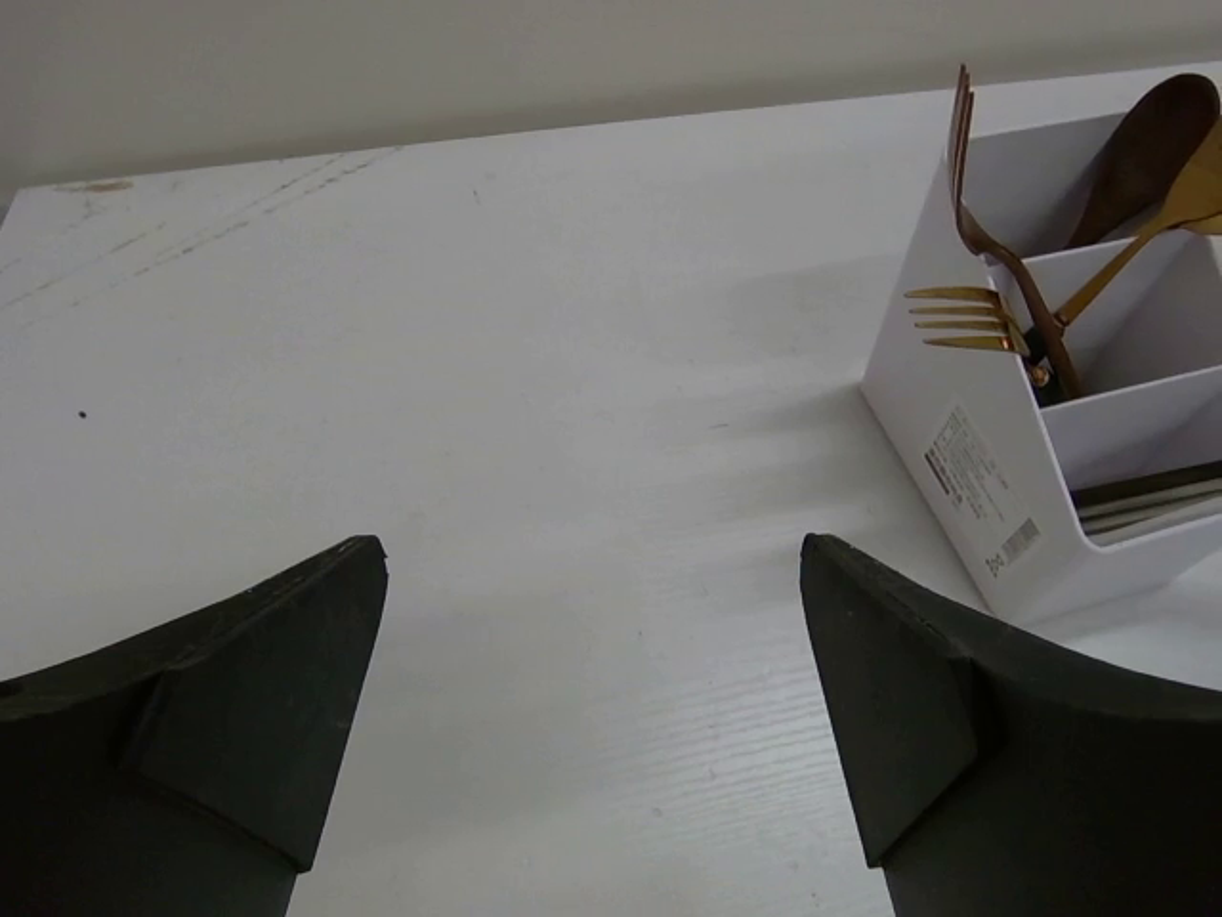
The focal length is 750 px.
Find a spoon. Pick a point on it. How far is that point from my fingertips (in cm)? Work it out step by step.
Where the fingertips would meet: at (586, 550), depth ≈ 14.9 cm
Spoon: at (1165, 128), depth ≈ 27.7 cm
Forward = object depth − fingertip depth = 27.7 − 14.9 = 12.8 cm
Right of the fingertips ≈ 21.2 cm
Down from the fingertips ≈ -14.4 cm
Distance = √(forward² + right² + down²) = √(12.8² + 21.2² + (-14.4)²) = 28.6 cm
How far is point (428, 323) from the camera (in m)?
0.409
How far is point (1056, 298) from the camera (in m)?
0.291
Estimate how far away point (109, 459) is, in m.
0.358
